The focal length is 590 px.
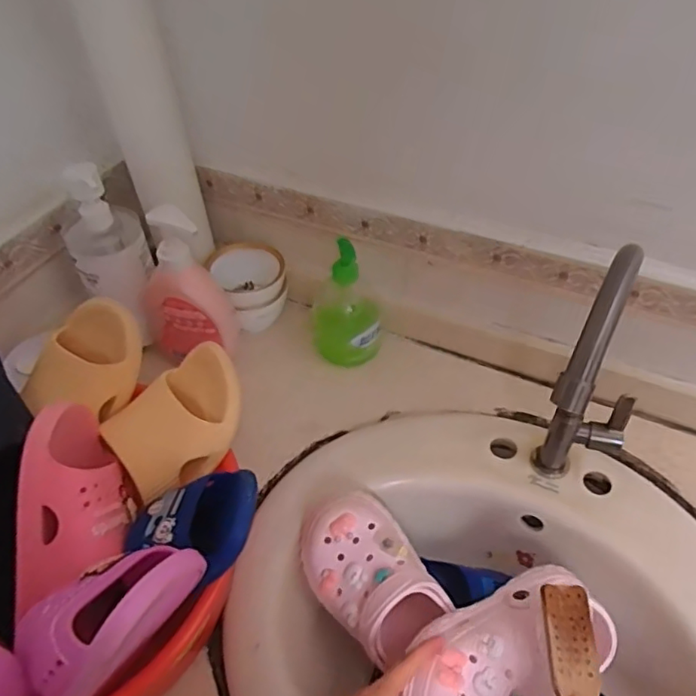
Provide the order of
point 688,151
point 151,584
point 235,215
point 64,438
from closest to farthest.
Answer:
point 151,584 → point 64,438 → point 688,151 → point 235,215

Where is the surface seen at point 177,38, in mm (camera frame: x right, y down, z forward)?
(-179, -326, 661)

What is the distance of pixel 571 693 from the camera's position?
40.9cm

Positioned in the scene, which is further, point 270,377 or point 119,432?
point 270,377

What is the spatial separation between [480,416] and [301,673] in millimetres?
337

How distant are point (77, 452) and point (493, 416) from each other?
0.436 meters

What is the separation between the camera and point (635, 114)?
61.8cm

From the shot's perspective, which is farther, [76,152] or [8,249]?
[76,152]

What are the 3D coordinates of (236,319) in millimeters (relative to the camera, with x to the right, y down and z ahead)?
(-134, -33, 731)

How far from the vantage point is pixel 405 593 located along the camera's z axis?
497 mm

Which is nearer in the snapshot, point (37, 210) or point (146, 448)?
point (146, 448)

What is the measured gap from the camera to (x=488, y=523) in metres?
0.624

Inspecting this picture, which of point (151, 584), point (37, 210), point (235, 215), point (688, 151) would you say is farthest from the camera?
point (235, 215)

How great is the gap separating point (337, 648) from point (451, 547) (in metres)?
0.174

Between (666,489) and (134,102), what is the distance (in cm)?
71.9

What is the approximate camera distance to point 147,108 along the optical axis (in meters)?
0.692

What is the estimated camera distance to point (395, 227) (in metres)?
0.701

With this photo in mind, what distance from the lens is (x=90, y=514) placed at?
1.475 ft

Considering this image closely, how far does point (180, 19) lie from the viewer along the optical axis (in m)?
0.652

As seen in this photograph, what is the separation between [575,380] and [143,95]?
0.575 metres

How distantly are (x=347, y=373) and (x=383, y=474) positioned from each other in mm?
172

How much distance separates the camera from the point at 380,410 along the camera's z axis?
702 mm

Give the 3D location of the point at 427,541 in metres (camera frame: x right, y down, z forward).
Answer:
(0.090, 0.219, 0.647)
